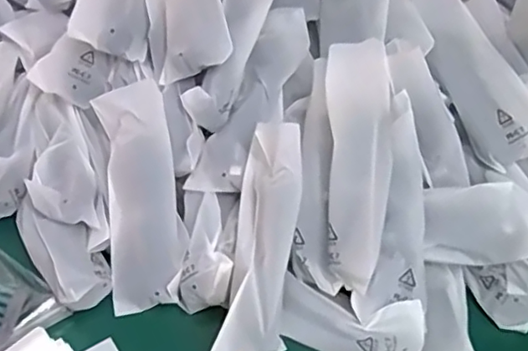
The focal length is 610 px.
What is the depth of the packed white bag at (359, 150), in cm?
37.9
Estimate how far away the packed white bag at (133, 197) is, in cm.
41.5
